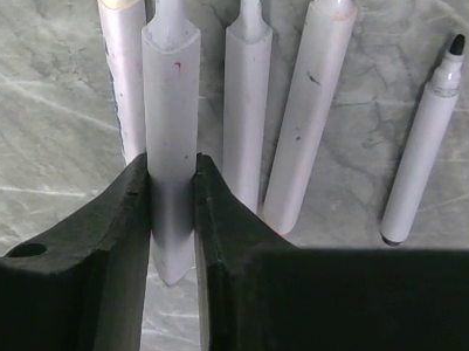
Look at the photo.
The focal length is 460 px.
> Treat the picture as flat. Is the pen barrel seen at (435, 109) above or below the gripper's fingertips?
above
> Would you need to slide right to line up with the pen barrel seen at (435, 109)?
yes
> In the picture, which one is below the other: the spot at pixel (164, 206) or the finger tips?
the spot at pixel (164, 206)
